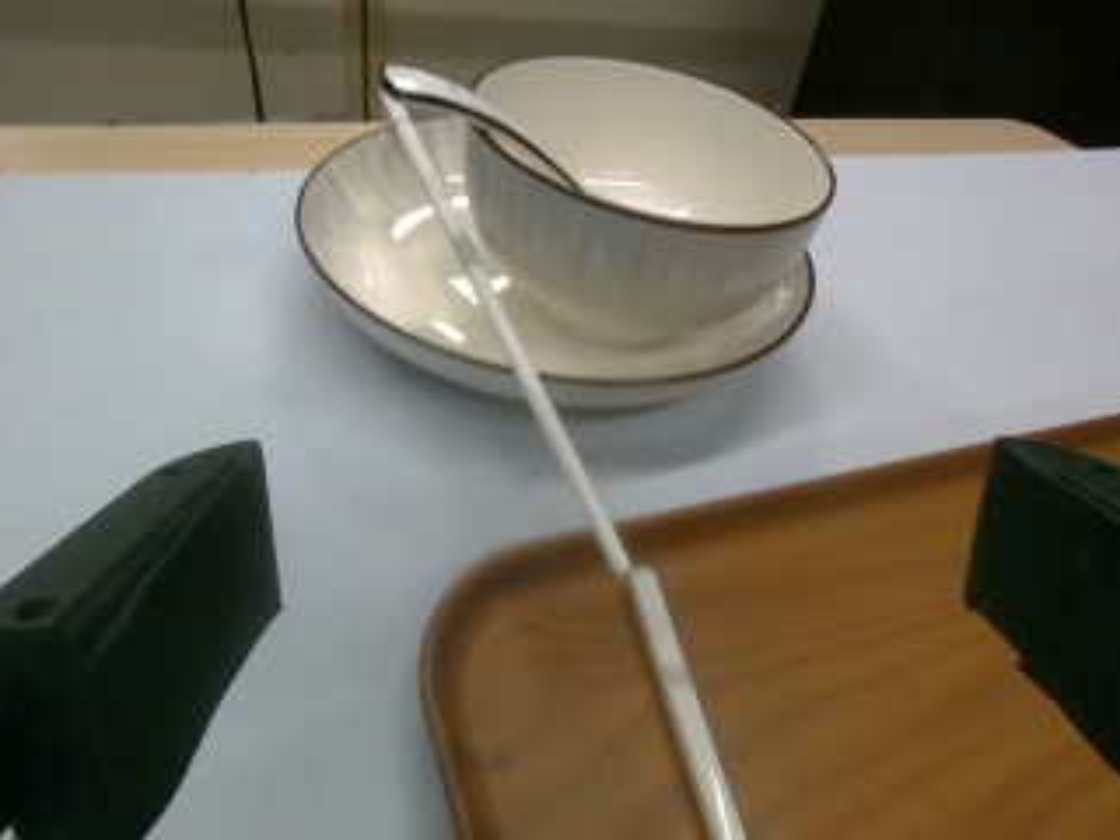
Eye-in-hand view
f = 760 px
1. How much jaw opening does the white bowl located at [649, 257] require? Measure in cm. Reply in plain English.
Roughly 10.0 cm.
2. Roughly how far is the white bowl located at [649, 257] from the plate located at [376, 243] in the actual scene? Measure in cm. Reply in plain English.
12.4 cm or so.
3. What is the true 3D distance from the white chopstick located at [652, 617] to the spoon located at [411, 85]? Measure in cm. Reply in plain English.
Estimated: 14.6 cm.
4. Please report the distance between the lens and the white bowl located at [649, 257]. Measure in cm. Reply in plain English.
Roughly 20.0 cm from the viewpoint.
